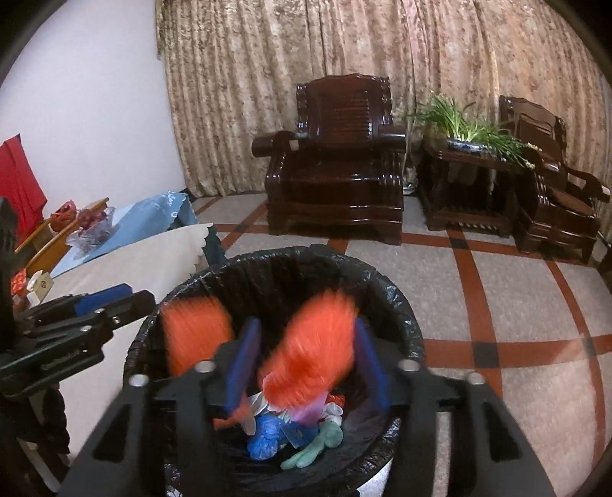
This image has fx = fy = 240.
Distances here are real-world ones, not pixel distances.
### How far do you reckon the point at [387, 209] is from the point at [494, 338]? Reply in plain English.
Straight-line distance, the point at [387, 209] to the point at [494, 338]: 2.6 feet.

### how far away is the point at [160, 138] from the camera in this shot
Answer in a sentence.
The camera is separated from the point at [160, 138] by 6.4 feet.

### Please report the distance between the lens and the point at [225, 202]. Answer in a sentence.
The point at [225, 202] appears at a camera distance of 7.2 feet.

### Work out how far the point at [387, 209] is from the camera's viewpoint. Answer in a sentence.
In this image, the depth of the point at [387, 209] is roughly 3.7 feet.

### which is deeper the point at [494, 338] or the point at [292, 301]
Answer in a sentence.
Measured from the camera, the farther of the point at [494, 338] and the point at [292, 301] is the point at [494, 338].

